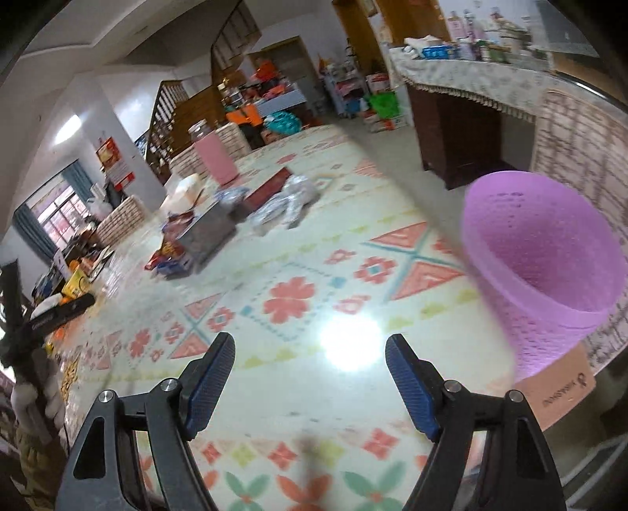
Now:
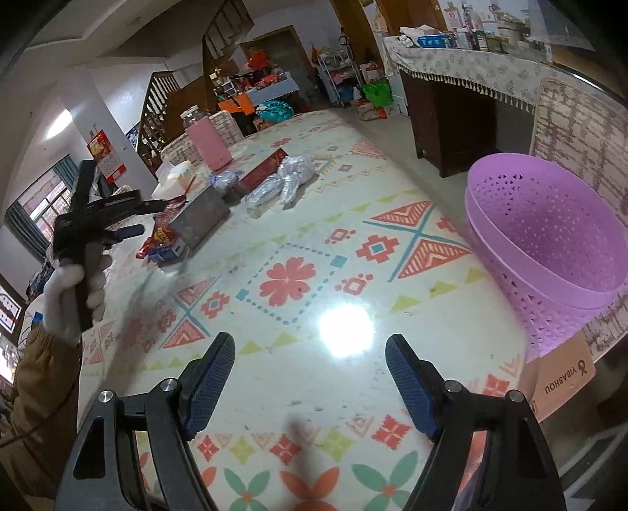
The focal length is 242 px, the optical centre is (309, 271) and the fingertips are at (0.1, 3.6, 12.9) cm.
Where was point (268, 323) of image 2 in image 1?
[269, 339]
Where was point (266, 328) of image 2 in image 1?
[268, 344]
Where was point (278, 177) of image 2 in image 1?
[282, 196]
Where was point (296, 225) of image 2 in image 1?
[299, 245]
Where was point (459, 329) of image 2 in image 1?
[448, 349]
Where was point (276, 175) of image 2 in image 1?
[281, 194]
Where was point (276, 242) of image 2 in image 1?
[279, 261]
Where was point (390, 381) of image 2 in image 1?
[380, 396]
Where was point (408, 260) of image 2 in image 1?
[404, 282]
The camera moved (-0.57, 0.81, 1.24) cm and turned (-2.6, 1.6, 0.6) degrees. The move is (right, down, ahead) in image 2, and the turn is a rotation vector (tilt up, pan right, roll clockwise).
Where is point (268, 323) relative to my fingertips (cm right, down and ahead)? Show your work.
Match in image 1: (269, 339)
Lens distortion: small
Without the rotation = (269, 339) rotated by (2.6, -1.6, -0.6) degrees = (263, 328)
Shift in x = 263 - 268 = -5 px, too small to triangulate
Depth: about 19.6 cm
Right of the camera: about -3.5 cm
Down from the camera: about 4.3 cm
From the fingertips = (right, down, depth) - fingertips = (-3.5, 4.3, 19.6) - (0.1, 3.6, 12.9) = (-3.6, 0.7, 6.7) cm
Would the fingertips close on that exact spot? no
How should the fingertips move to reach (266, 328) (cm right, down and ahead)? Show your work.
Match in image 1: (268, 344)
Lens distortion: small
Without the rotation = (268, 344) rotated by (2.6, -1.6, -0.6) degrees = (262, 333)
Shift in y = 333 - 328 = 5 px, too small to triangulate
Depth: about 19.4 cm
Right of the camera: about -3.6 cm
Down from the camera: about 4.7 cm
From the fingertips = (right, down, depth) - fingertips = (-3.6, 4.7, 19.4) - (0.1, 3.6, 12.9) = (-3.7, 1.1, 6.5) cm
Would the fingertips close on that exact spot? no
